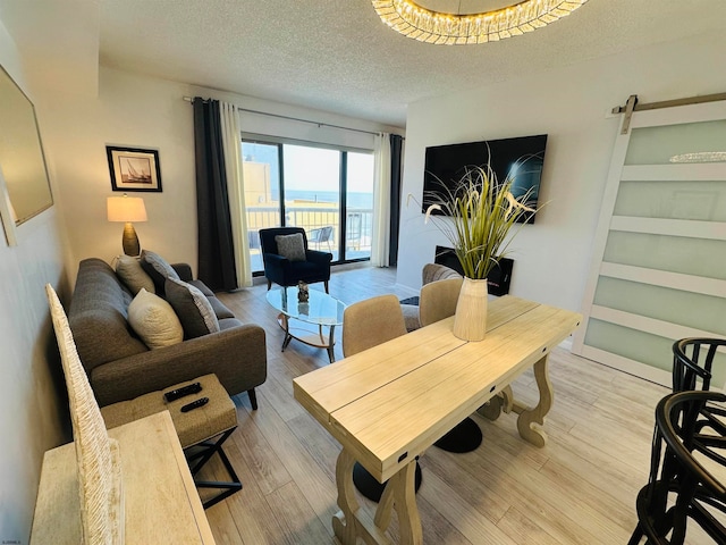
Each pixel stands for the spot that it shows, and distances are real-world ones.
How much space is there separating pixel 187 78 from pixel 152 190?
4.32 ft

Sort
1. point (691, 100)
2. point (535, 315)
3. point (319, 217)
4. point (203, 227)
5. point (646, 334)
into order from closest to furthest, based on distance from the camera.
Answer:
point (535, 315) → point (691, 100) → point (646, 334) → point (203, 227) → point (319, 217)

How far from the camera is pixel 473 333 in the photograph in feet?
4.72

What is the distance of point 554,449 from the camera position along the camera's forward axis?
70.5 inches

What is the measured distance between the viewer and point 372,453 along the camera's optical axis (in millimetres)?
813

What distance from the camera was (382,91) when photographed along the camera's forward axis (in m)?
3.60

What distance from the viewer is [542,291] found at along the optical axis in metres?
3.12

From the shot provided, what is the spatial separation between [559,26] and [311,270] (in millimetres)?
3266

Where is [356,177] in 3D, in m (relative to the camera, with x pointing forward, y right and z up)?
(5.66, -0.11, 1.74)

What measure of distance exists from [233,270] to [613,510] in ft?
13.8

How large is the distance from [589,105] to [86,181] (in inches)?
195

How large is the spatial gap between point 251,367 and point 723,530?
191 centimetres

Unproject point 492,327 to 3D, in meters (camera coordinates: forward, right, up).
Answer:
(1.61, 0.68, -0.29)

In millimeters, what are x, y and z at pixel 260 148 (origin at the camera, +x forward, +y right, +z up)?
(4465, -1487, 1799)

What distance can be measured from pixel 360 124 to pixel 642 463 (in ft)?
17.0

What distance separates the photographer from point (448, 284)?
1921 millimetres

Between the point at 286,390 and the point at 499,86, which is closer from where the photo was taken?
the point at 286,390

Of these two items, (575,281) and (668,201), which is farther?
(575,281)

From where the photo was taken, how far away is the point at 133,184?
353 centimetres

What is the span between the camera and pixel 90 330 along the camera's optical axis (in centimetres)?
144

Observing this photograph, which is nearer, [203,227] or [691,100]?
[691,100]

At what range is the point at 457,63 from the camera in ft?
8.93

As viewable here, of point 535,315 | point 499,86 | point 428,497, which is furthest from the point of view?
point 499,86
